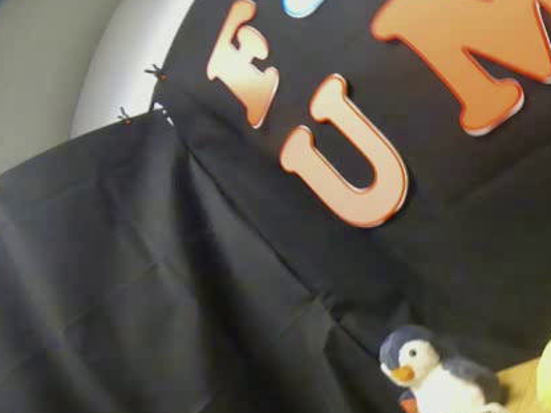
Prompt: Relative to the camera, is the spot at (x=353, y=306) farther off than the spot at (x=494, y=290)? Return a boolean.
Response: true

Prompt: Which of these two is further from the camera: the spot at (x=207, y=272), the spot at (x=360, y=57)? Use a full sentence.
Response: In terms of distance to the camera, between the spot at (x=207, y=272) and the spot at (x=360, y=57) the larger belongs to the spot at (x=207, y=272).

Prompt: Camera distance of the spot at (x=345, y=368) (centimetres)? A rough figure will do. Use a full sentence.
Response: Along the camera's viewing axis, the spot at (x=345, y=368) is 102 centimeters out.

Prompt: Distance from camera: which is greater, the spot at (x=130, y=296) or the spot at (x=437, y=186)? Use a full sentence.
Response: Of the two, the spot at (x=130, y=296) and the spot at (x=437, y=186), the farther is the spot at (x=130, y=296).

